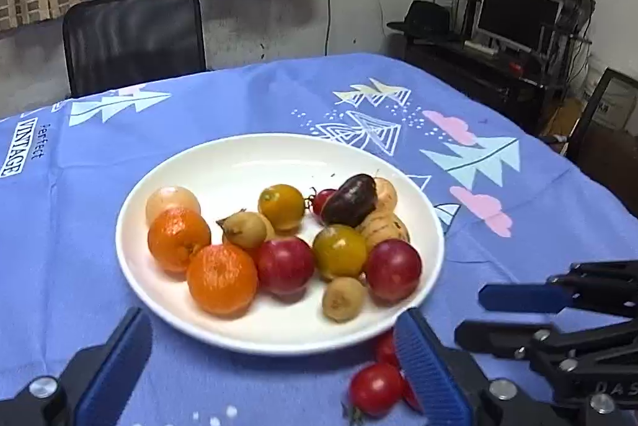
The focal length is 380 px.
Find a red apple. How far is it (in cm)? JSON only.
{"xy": [284, 261], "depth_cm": 23.9}
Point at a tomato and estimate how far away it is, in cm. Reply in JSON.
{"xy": [373, 390], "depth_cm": 18.5}
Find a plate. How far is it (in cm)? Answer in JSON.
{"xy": [229, 172], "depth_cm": 36.3}
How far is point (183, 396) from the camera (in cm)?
20.0
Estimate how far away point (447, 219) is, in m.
0.330
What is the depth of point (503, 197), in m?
0.363
